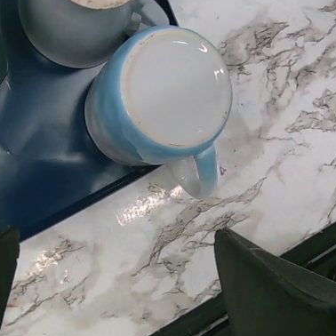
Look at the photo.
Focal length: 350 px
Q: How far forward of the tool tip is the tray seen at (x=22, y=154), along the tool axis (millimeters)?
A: 118 millimeters.
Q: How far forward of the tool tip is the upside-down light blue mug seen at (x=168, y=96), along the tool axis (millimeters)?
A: 95 millimeters.
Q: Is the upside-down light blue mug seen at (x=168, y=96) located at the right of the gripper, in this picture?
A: Yes.
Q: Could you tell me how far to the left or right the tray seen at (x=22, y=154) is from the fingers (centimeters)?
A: Left: 7.8 centimeters.
